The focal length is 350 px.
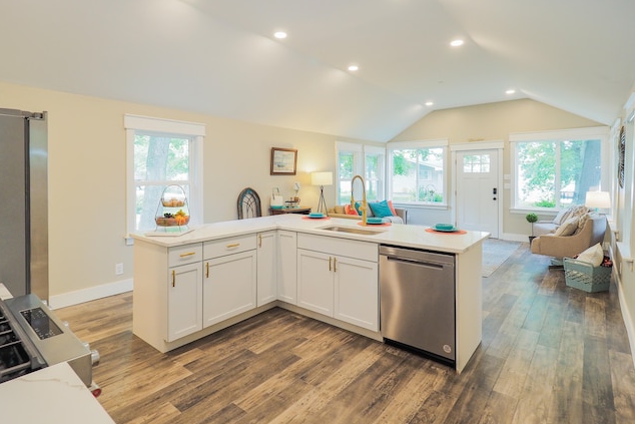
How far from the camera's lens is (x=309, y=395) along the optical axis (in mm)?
2113

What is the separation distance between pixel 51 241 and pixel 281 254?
2286 millimetres

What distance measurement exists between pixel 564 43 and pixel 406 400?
3005mm

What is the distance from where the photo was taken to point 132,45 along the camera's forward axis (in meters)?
3.29

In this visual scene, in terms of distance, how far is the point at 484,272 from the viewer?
4843mm

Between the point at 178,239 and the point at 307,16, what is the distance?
7.65ft

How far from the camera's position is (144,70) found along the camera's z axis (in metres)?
3.63

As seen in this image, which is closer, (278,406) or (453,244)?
(278,406)

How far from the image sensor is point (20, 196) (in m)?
1.29

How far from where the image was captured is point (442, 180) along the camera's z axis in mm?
8110

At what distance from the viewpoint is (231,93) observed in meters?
4.57

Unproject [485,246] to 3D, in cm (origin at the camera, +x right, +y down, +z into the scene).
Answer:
(308, 63, 652)

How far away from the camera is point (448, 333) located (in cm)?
237

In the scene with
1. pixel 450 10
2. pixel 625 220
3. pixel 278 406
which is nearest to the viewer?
pixel 278 406

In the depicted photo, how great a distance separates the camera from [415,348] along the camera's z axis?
259 centimetres

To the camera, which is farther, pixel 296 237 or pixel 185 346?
pixel 296 237

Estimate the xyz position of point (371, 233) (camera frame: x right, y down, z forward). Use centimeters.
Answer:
(46, 18, 308)

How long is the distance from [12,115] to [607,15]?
3.11 meters

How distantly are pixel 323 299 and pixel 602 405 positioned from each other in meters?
1.91

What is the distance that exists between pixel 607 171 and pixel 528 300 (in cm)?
397

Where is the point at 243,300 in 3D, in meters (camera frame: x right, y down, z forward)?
(-0.64, 0.77, 3.08)

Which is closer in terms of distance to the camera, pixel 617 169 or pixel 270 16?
pixel 270 16

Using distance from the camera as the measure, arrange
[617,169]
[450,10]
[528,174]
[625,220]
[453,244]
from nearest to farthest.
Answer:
[453,244] → [450,10] → [625,220] → [617,169] → [528,174]
